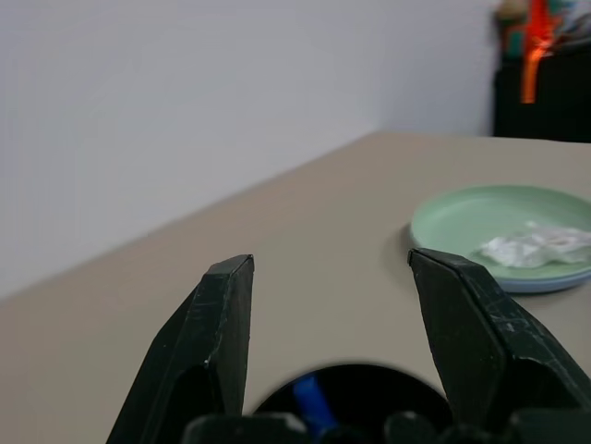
> Say the depth of the surface at (144, 383).
1: 1.2 cm
2: 5.9 cm
3: 2.1 cm
4: 3.5 cm
2
> quick check: the surface at (521, 419) or the surface at (412, 134) closer to cam?
1: the surface at (412, 134)
2: the surface at (521, 419)
2
> What's the camera's distance to the surface at (524, 402)?
1: 0.8 cm
2: 1.5 cm
3: 3.1 cm
4: 6.2 cm
4
> Tell me the distance between the camera and the surface at (511, 344).
1: 6.2 cm
2: 9.2 cm
1
> What distance is the surface at (462, 273) from the camera at?
1: 2.1 cm
2: 4.0 cm
3: 7.7 cm
4: 1.1 cm
3
